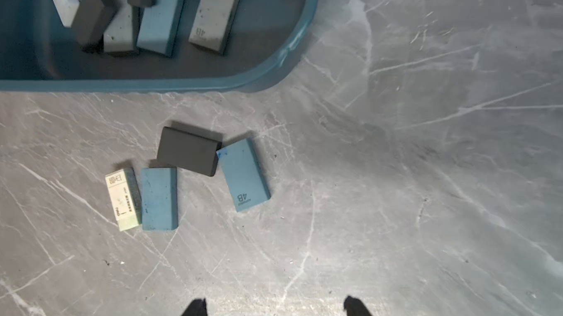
(1) To set a cup down as far from the plain blue eraser at <159, 199> as possible, which side of the image should it go on, left or right?
Solution: right
(2) Which is safer from a crop that removes the top part of the photo, the plain blue eraser at <159, 199> or the black eraser at <187, 151>?
Solution: the plain blue eraser
